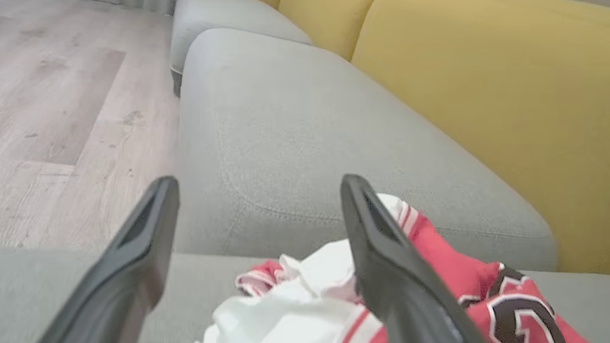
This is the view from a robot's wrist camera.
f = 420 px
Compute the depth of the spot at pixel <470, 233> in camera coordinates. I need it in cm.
About 60.2 centimeters.
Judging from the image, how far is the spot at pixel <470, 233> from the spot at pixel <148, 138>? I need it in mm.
It's about 995 millimeters.
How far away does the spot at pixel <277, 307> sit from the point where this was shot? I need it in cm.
Approximately 24.4 centimeters.
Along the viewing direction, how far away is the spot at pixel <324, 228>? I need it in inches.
Looks like 20.6 inches.
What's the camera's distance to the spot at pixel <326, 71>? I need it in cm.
It's about 108.8 centimeters away.
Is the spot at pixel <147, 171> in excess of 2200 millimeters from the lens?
no
